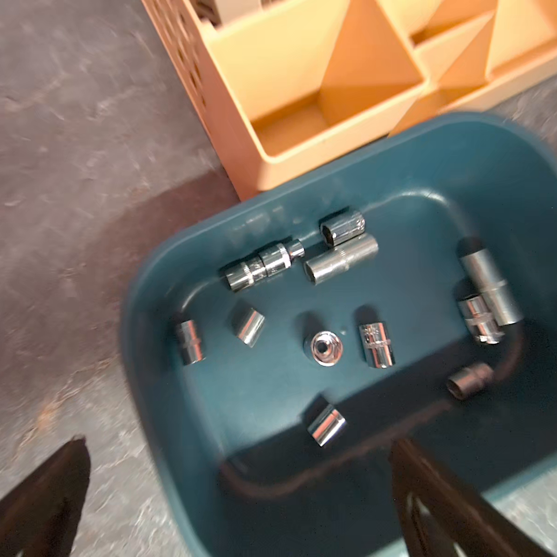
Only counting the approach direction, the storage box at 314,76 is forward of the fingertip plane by 7.0 in.
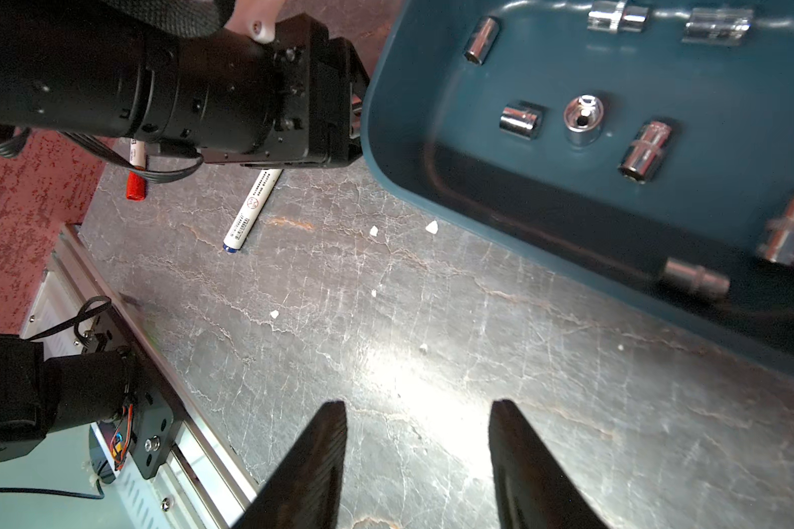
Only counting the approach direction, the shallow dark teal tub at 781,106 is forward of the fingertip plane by 4.3 in.
